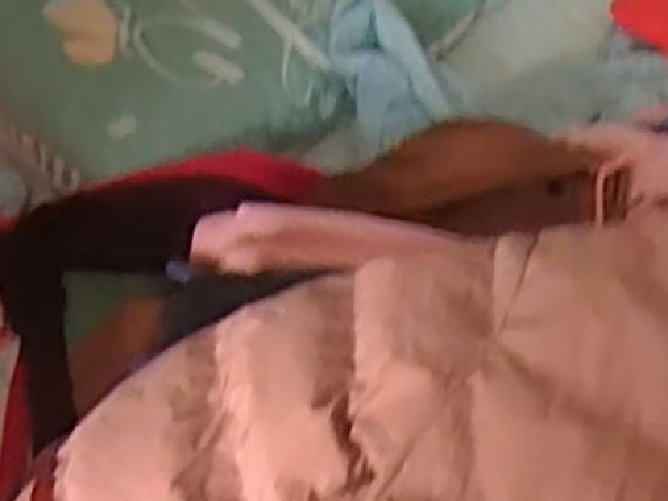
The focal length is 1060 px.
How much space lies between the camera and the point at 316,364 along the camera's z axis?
2.150 feet

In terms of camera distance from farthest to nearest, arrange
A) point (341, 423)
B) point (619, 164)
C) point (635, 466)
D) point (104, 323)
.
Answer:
point (104, 323) > point (619, 164) > point (341, 423) > point (635, 466)

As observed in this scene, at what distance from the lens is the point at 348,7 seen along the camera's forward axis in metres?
1.11

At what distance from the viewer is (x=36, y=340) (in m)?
1.01

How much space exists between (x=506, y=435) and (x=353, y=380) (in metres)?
0.10

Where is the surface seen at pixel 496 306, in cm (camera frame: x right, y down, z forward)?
(10.0, 3.4, 65.0)

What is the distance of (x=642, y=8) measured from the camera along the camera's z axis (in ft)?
3.93

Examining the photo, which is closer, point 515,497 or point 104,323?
point 515,497

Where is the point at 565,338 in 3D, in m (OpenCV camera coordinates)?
(0.138, 0.052, 0.628)

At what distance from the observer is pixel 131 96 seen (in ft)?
3.59

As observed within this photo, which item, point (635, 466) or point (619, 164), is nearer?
point (635, 466)

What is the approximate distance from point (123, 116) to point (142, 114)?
0.02 m

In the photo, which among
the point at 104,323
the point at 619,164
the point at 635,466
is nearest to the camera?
the point at 635,466

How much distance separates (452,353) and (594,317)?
88 mm

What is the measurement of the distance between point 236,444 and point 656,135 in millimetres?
454

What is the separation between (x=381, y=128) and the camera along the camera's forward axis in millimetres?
1123

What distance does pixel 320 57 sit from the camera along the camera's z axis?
3.656ft

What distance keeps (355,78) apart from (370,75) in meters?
0.02

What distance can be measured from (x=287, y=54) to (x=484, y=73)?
229 mm

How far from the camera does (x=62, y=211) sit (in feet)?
3.42

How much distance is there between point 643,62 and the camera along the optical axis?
1.14 metres

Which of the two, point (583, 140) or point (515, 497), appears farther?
point (583, 140)

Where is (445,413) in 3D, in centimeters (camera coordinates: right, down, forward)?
(6.5, 9.4, 61.4)
